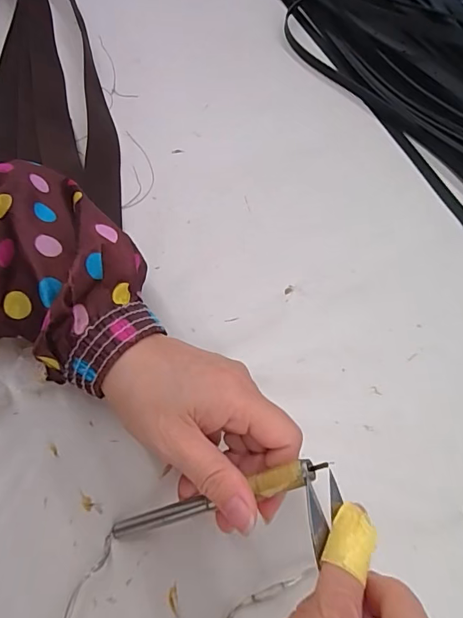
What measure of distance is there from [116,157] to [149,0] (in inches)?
12.40

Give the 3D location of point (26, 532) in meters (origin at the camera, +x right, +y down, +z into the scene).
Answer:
(-0.118, 0.122, 0.273)

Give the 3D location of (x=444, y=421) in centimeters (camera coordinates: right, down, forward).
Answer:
(15.6, 7.7, 34.6)

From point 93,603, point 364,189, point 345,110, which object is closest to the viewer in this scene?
point 93,603

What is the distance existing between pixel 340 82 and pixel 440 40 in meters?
0.12

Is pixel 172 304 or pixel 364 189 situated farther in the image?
pixel 364 189

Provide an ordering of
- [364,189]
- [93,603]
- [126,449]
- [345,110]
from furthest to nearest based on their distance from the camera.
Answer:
[345,110], [364,189], [126,449], [93,603]

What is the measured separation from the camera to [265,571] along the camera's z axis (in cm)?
28.3

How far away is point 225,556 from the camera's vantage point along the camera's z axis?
286 mm

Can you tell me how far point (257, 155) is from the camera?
1.428 ft

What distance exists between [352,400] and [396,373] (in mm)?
44

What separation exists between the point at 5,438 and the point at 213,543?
0.470ft

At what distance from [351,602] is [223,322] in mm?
201

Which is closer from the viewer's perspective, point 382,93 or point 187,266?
point 187,266

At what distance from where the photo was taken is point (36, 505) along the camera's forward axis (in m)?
0.28

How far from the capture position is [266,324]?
1.164ft

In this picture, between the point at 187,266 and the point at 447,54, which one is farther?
the point at 447,54

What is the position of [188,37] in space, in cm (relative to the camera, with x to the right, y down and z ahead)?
(-5.6, -34.8, 49.1)

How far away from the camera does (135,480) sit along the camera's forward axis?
11.63 inches

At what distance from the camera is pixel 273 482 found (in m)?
0.23

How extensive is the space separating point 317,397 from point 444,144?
0.32 meters

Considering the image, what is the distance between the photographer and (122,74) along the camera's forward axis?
45.8 cm

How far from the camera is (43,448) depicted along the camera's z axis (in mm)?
291
